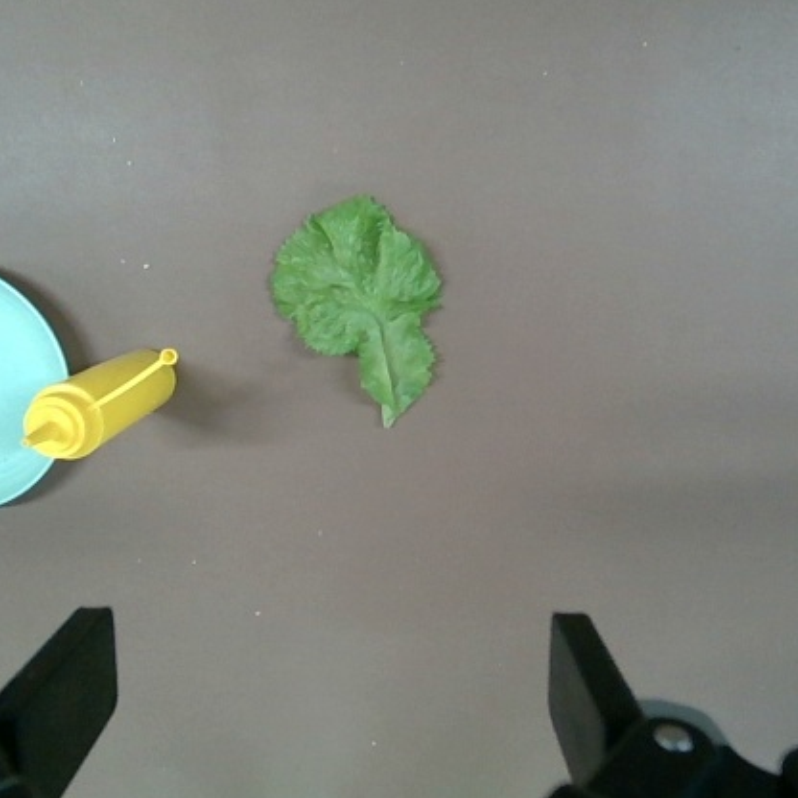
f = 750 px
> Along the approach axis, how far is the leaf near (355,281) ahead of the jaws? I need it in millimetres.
396 millimeters more.
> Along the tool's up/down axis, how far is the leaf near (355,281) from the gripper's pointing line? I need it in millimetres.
Offset is 73 millimeters up.
